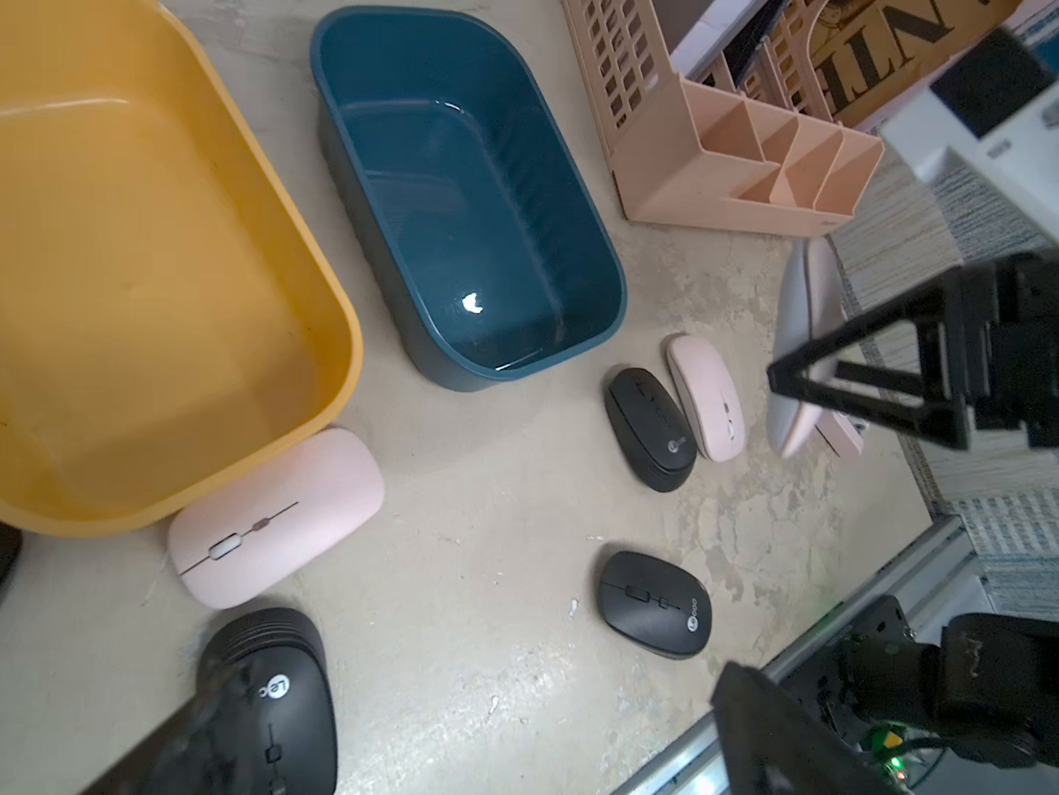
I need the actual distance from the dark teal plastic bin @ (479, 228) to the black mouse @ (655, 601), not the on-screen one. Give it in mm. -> 291 mm.
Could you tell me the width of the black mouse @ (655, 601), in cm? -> 5.7 cm.
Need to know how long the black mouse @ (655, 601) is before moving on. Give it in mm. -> 86 mm.
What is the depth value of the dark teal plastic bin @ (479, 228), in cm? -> 37.7 cm.
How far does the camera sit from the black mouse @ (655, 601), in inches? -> 13.3 in.
